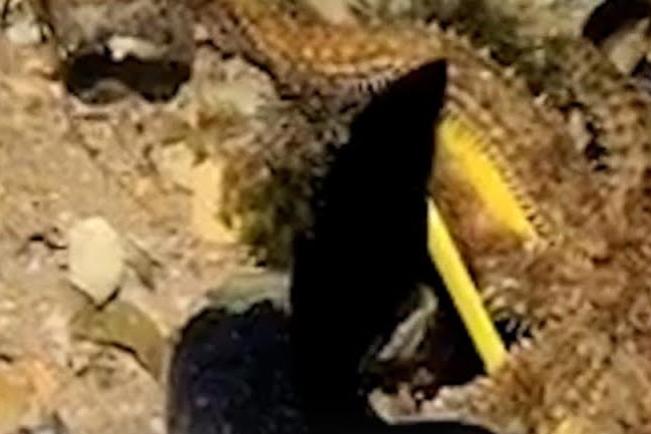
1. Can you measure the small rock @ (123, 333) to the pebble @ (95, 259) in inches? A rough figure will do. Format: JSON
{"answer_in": 1}
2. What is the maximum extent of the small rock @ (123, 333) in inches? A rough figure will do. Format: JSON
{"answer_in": 1}
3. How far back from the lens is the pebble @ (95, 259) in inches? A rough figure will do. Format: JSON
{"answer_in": 33}
